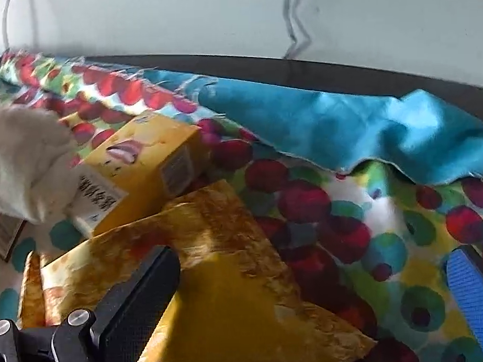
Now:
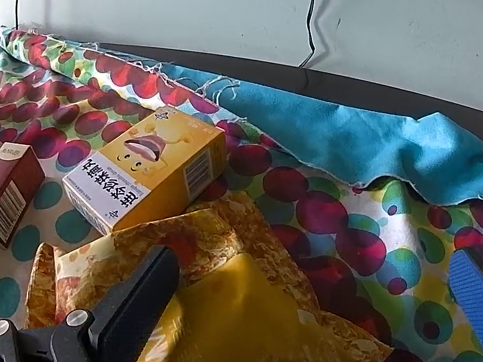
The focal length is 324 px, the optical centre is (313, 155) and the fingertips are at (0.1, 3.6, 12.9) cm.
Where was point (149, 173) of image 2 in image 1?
[128, 176]
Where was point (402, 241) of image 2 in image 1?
[387, 225]
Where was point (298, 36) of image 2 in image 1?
[277, 28]
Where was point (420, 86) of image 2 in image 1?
[405, 65]
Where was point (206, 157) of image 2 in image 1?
[183, 155]
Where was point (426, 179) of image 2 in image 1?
[412, 160]
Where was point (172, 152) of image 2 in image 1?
[149, 154]
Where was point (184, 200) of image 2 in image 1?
[162, 199]
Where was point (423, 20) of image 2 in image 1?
out of view
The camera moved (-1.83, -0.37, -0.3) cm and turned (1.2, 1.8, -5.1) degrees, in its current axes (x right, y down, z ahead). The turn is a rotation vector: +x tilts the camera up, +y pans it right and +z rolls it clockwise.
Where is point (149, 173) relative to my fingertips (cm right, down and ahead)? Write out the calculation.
Same point in image 1: (128, 176)
Lens distortion: too large to triangulate
Depth ≈ 14.5 cm
Right of the camera ≈ -8.0 cm
Down from the camera ≈ 0.9 cm
From the fingertips = (right, down, depth) - fingertips = (-8.0, 0.9, 14.5) - (0.1, 3.6, 12.9) = (-8.1, -2.7, 1.6) cm
Between the fingers? no
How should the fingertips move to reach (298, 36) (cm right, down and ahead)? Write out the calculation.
Same point in image 1: (277, 28)
Lens distortion: small
Corrected for the turn = (277, 28) rotated by (-1.2, -1.8, 5.1) degrees = (278, 32)
Disparity in x = 278 - 298 = -20 px
Pixels from centre = 278 - 313 = -35 px
Depth = (focal length · move right - pixels from centre · move ahead) / disparity = (324 · (-1.83) - (-35) · (-0.3)) / (-20) = (-592.92 - 10.5) / (-20) = -603.42 / (-20) = 30.2 cm
Right of the camera ≈ -1.5 cm
Down from the camera ≈ -11.7 cm
From the fingertips = (right, down, depth) - fingertips = (-1.5, -11.7, 30.2) - (0.1, 3.6, 12.9) = (-1.6, -15.3, 17.3) cm
Between the fingers? no
